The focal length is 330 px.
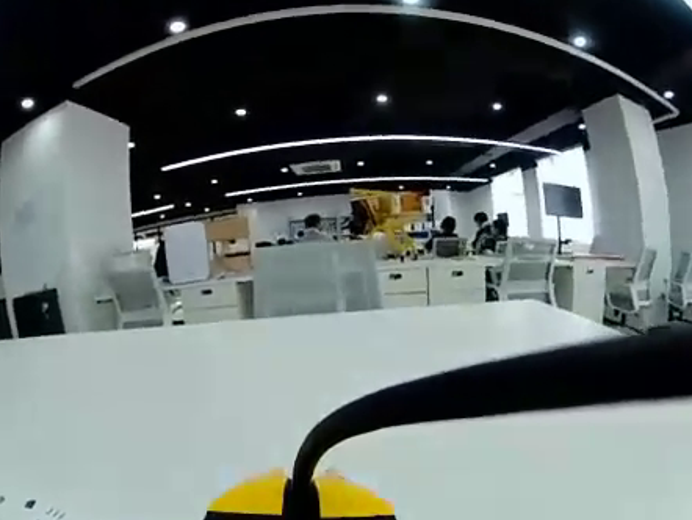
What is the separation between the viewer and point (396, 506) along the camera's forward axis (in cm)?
14.9

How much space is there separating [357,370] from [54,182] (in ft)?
9.326

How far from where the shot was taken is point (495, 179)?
5.650m

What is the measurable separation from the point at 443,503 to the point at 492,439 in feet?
0.265

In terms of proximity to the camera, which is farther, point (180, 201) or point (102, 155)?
point (180, 201)

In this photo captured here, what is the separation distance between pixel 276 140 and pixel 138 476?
16.922 feet

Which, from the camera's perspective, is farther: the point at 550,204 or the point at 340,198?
the point at 340,198

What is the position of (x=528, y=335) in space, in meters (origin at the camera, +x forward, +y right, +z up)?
(0.456, 0.291, -0.104)

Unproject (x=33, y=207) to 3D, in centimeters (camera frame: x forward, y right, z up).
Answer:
(180.5, -250.5, 60.5)

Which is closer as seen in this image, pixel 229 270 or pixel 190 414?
pixel 190 414

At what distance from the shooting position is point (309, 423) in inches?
9.98

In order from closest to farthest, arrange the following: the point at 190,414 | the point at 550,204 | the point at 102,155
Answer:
the point at 190,414 < the point at 102,155 < the point at 550,204

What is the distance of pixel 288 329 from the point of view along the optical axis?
59.8 cm

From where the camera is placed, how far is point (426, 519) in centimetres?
13.6

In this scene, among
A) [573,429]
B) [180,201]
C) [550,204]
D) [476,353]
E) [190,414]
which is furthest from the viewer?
[180,201]

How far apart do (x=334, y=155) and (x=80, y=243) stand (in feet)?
12.584

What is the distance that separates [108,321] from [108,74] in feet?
7.858

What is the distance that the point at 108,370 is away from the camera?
1.277 feet

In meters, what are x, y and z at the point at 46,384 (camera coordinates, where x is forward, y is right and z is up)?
(0.318, -0.449, -0.167)

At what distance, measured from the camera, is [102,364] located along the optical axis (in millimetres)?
420

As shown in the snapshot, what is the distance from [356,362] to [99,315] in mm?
2724

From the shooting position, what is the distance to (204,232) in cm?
203.7

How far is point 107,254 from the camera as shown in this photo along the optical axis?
2.405 m
